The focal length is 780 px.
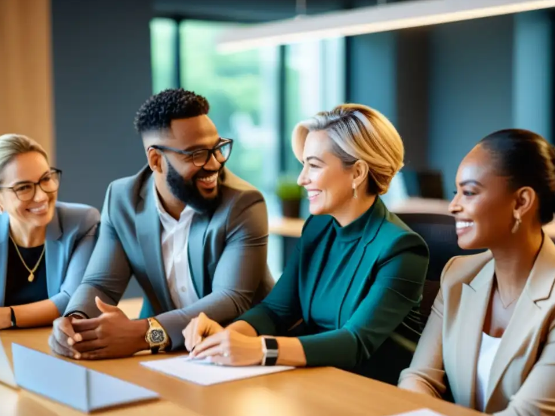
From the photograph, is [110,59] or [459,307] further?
[110,59]

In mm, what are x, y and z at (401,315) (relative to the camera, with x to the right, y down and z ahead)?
(324, 280, 2045)

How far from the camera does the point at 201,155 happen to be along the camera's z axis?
8.05ft

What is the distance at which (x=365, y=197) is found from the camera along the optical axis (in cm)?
223

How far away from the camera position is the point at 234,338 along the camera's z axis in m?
1.86

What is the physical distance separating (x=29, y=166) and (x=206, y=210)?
63 centimetres

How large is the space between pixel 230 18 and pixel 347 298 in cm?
546

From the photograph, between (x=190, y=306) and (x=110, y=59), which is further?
(x=110, y=59)

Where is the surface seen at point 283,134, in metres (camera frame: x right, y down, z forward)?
(0.06, -0.72, 7.70)

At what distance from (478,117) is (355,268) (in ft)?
18.1

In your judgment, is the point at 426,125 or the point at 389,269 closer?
the point at 389,269

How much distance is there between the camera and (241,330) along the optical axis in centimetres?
215

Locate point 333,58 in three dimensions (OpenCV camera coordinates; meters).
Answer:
(0.57, -1.55, 8.07)

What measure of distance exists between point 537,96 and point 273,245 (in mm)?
2779

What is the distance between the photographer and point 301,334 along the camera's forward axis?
235 cm

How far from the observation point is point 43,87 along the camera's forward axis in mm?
4755

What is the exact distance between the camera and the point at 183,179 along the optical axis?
2.44 m

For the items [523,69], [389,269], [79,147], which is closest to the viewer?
[389,269]

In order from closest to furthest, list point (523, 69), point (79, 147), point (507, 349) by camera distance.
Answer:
point (507, 349), point (79, 147), point (523, 69)

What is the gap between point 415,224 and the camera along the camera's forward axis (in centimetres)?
233

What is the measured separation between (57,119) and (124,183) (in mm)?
3125

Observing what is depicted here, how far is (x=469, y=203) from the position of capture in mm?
1810

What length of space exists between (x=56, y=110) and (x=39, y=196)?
308 cm
